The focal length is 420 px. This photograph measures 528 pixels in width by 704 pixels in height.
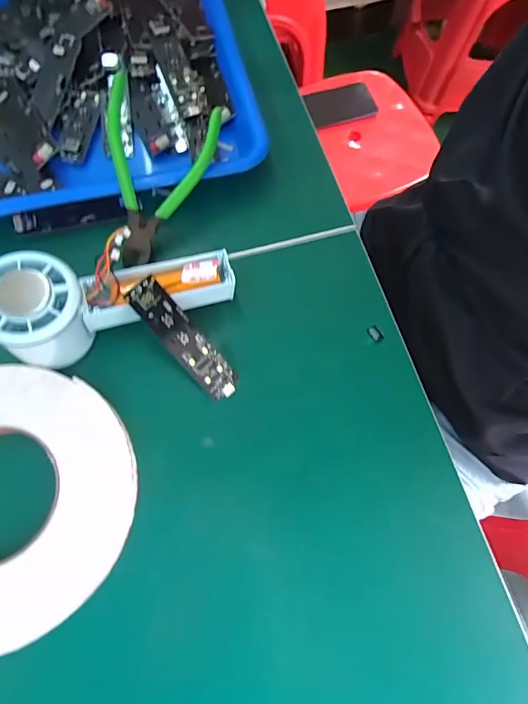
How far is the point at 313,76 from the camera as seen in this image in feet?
3.148

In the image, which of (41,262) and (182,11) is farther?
(182,11)

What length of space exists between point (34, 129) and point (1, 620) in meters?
0.347

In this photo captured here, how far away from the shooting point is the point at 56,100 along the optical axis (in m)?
0.339

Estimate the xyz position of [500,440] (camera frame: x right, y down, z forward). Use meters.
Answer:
(0.241, 0.090, 0.432)

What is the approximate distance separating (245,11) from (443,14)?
137.6 cm

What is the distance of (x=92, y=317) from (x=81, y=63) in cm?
23.5

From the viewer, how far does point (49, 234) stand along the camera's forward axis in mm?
317

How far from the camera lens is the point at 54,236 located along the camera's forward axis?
0.319 m

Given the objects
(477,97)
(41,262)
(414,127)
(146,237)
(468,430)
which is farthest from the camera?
(414,127)

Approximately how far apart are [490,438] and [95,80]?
489 mm

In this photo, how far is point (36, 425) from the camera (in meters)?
0.260

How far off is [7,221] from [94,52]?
0.169 m

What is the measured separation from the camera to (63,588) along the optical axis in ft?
0.768

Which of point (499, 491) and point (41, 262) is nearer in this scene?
point (41, 262)

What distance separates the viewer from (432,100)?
127.7 centimetres

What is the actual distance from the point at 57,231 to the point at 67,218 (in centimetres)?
1.3

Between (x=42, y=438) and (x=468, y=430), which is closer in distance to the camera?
(x=42, y=438)

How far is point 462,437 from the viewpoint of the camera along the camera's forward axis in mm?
441

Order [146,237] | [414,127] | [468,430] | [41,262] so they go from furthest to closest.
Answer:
[414,127] > [468,430] > [146,237] > [41,262]

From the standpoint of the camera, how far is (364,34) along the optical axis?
146.3 cm

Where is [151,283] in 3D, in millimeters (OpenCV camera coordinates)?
(-70, -42, 263)

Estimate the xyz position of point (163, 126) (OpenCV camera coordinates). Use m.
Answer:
(-0.081, -0.182, 0.341)
